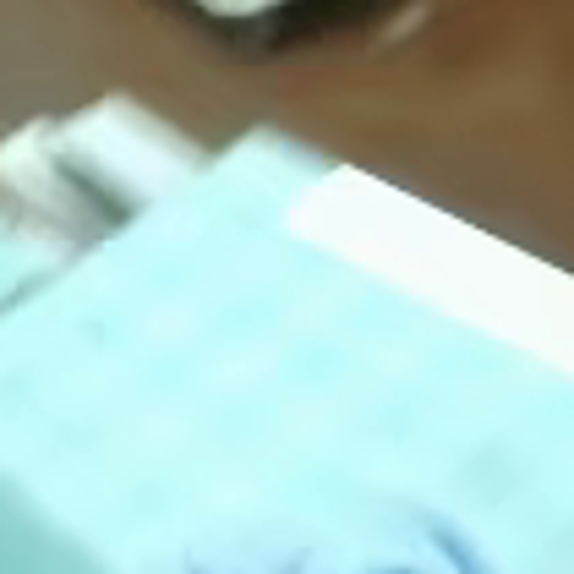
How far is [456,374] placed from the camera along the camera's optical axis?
78.3 centimetres

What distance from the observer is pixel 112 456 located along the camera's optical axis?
0.802 m

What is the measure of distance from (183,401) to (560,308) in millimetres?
251

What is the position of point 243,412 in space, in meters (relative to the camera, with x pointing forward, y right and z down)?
(0.802, -0.028, 0.081)

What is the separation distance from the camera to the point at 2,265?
950 millimetres

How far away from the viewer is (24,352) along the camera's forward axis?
88.2cm

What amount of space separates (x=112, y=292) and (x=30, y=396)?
100mm

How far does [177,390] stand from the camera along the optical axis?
827 millimetres

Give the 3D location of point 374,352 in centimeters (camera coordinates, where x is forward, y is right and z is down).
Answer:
(81.1, 5.7, 4.3)

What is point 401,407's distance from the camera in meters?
0.776

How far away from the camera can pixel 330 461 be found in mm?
760

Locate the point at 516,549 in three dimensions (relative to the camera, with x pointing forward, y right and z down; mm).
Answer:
(687, 128, 146)

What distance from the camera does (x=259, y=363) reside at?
827 mm

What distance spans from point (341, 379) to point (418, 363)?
50 millimetres

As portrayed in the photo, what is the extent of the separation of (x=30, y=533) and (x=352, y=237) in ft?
0.988

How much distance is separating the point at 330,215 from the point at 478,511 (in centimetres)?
27.6

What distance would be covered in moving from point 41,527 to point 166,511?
0.271 feet

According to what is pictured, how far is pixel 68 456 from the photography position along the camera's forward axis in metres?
0.810
